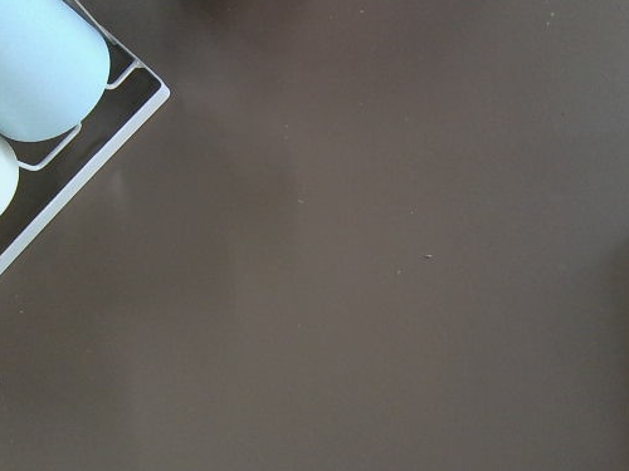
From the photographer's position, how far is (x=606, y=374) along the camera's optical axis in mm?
352

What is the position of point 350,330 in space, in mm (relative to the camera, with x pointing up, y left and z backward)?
(-61, -23, -370)

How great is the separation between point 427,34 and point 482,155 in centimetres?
9.1

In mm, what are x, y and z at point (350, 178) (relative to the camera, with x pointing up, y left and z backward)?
(37, -24, -385)

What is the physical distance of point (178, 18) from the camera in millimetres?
413

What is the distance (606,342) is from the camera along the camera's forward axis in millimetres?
355

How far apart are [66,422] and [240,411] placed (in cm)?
11.2

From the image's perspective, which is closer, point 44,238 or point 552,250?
point 552,250

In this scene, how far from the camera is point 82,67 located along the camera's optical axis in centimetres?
30.1

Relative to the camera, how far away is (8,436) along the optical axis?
1.238ft

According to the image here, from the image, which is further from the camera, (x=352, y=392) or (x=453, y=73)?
(x=453, y=73)

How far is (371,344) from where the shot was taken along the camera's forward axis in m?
0.367

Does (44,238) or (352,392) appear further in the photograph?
(44,238)

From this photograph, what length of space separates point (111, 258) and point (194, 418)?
118 millimetres

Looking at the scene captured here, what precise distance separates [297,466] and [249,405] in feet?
0.157

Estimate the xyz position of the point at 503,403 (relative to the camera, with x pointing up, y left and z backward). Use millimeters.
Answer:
(-104, -117, -355)

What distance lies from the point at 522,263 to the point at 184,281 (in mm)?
218

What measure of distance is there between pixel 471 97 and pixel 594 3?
10.7cm

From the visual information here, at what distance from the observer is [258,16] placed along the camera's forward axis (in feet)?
1.338

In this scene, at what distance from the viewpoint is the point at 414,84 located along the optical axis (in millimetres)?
391

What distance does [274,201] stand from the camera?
0.387 m
